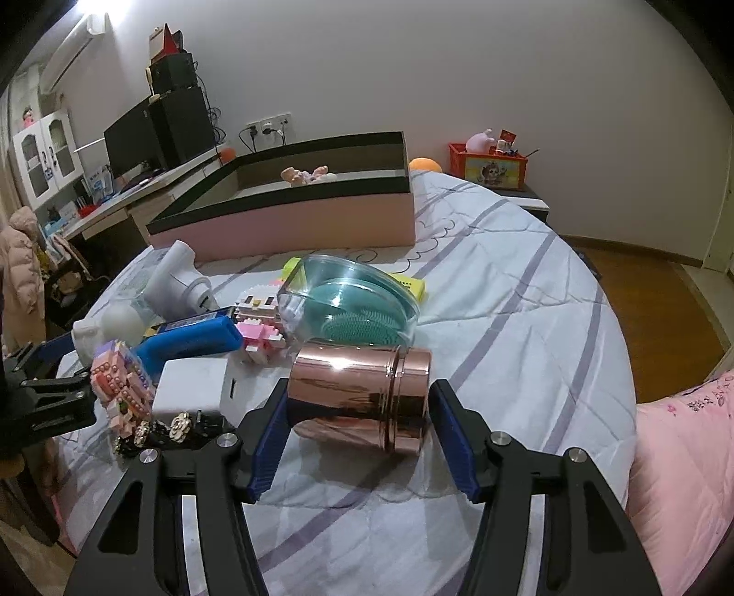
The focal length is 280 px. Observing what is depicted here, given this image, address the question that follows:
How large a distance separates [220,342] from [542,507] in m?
0.17

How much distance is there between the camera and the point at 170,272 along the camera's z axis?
0.570 ft

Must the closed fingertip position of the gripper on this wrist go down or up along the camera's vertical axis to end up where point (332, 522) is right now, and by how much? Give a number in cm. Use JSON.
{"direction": "down", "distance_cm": 4.7}

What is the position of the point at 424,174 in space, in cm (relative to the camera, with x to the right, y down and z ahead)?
(8.5, -19.0, 34.4)

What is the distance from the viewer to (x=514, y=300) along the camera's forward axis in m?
0.16

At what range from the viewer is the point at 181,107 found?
80.3 cm

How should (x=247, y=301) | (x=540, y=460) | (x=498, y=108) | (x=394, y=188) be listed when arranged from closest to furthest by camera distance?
(x=540, y=460) → (x=247, y=301) → (x=394, y=188) → (x=498, y=108)

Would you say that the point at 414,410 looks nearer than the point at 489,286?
Yes

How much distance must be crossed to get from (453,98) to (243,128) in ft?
3.35

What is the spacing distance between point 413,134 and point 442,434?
4.431 ft

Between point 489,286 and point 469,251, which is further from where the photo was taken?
point 469,251

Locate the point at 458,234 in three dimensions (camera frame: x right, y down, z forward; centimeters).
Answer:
(8.2, -6.9, 22.5)

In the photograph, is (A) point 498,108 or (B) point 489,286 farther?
(A) point 498,108

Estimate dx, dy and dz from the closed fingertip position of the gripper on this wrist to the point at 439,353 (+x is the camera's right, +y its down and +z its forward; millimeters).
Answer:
(40, -16, 15)

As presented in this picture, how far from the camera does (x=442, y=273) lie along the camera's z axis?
19.0 cm

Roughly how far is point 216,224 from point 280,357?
0.497ft

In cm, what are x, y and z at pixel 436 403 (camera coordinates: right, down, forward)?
(2.9, 3.4, 10.2)

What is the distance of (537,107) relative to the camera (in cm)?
87.2

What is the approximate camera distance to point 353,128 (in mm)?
1107

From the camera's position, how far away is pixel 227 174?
37.2cm

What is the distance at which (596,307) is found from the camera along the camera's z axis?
0.15 meters

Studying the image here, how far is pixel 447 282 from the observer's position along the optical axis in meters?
0.18

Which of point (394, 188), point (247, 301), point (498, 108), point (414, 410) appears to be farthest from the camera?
point (498, 108)

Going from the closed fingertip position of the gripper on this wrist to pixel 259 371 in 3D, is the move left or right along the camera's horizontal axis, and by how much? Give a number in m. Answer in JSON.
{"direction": "left", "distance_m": 0.059}

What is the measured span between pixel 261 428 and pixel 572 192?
1742 millimetres

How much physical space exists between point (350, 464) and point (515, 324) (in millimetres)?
118

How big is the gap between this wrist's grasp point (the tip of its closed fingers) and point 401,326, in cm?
3.6
